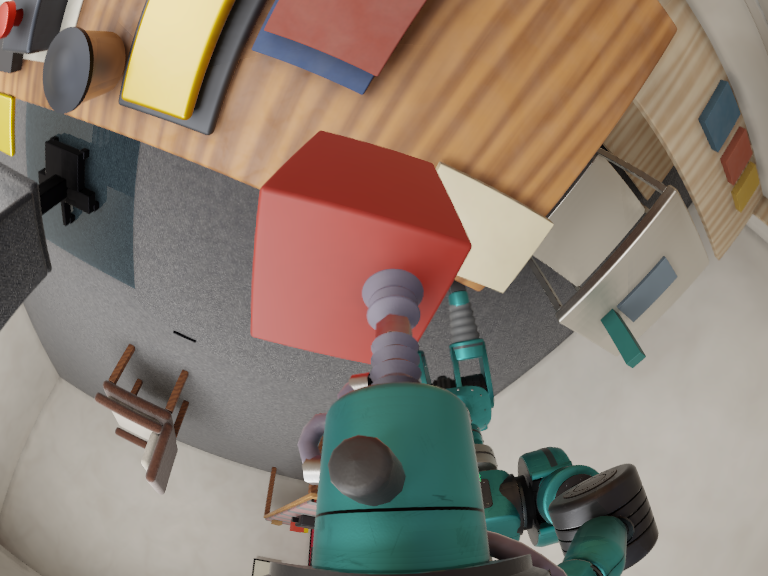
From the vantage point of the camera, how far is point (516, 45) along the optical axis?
0.984 feet

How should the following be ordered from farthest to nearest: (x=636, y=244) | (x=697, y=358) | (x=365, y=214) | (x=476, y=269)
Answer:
(x=697, y=358)
(x=636, y=244)
(x=476, y=269)
(x=365, y=214)

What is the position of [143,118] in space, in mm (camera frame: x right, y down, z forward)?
(-386, -272, 340)

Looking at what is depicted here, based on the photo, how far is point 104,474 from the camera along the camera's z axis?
2.211 m

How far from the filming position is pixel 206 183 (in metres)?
1.163

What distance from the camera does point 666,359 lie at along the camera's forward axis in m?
1.096

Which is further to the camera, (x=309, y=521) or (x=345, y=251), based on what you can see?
(x=309, y=521)

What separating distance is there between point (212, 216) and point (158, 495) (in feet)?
12.166

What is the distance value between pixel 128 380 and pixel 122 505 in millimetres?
1790

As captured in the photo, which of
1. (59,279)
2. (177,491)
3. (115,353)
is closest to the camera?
(59,279)

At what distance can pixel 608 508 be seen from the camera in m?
0.154

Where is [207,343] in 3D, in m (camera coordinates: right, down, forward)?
(-1.183, 0.372, 1.831)

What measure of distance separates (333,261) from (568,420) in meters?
1.981

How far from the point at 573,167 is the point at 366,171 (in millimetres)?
433

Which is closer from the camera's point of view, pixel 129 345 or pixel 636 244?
pixel 636 244

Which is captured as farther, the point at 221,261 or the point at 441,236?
the point at 221,261

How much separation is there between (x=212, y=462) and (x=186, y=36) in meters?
4.471

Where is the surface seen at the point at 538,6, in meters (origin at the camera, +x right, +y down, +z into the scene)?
(0.207, -0.378, 0.257)

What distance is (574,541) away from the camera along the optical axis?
0.136 meters

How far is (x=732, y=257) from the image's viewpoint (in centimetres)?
84.3

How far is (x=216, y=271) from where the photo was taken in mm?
1464

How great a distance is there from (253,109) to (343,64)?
0.145 metres

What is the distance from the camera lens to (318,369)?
77.36 inches
